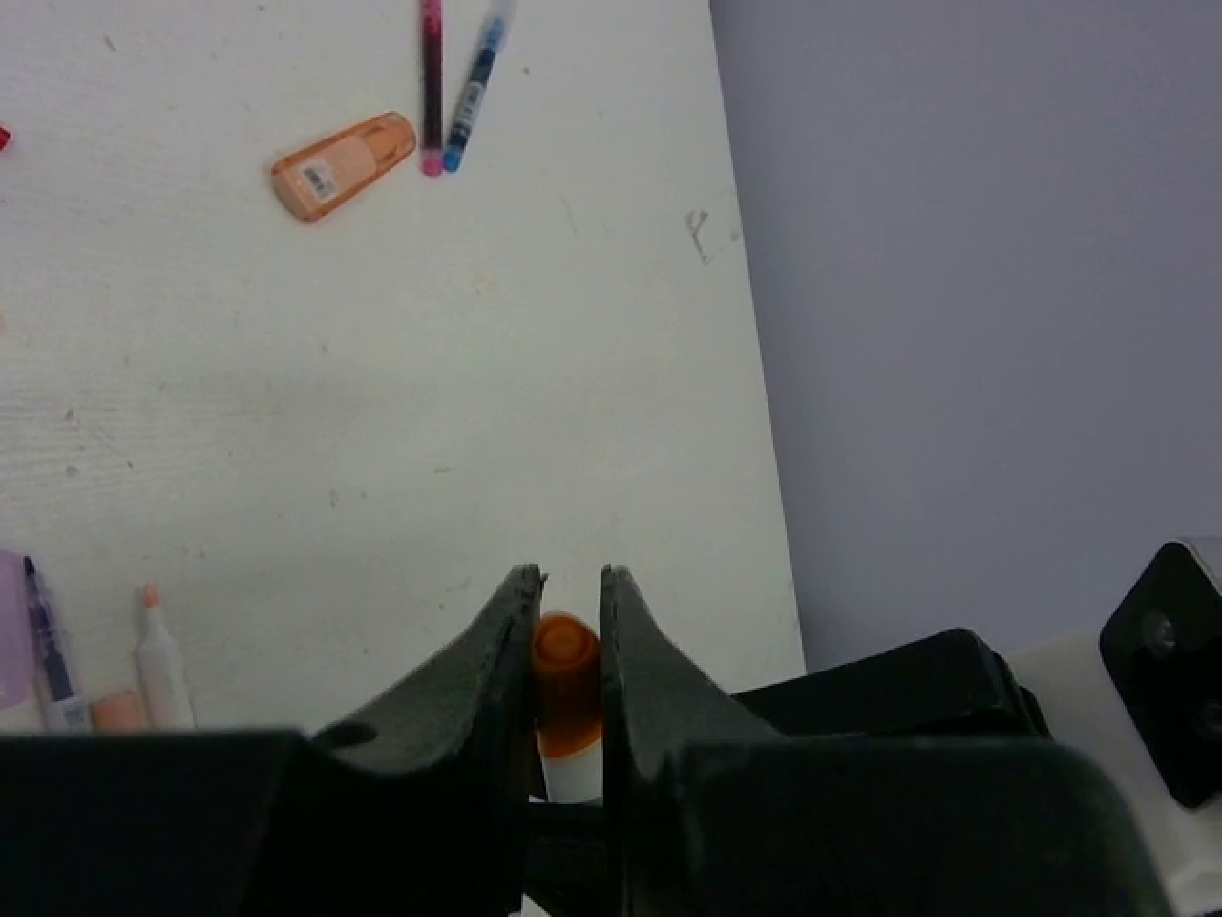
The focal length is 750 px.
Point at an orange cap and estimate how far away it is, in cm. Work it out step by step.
Location: (566, 686)
Endpoints: (563, 613), (569, 753)
Size in the image = √((569 - 563)² + (753 - 613)²) = 140 px
Physical size ≈ 2.3 cm
Distance = focal length · physical size / size in the image = 750 · 2.3 / 140 = 12.3 cm
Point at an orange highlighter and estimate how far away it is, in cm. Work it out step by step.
Location: (325, 172)
Endpoints: (332, 136), (359, 190)
Size in the image = √((359 - 332)² + (190 - 136)²) = 60 px
Physical size ≈ 2.5 cm
Distance = focal length · physical size / size in the image = 750 · 2.5 / 60 = 31.2 cm
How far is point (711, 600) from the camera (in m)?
0.561
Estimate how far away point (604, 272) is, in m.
0.499
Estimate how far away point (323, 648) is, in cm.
30.6
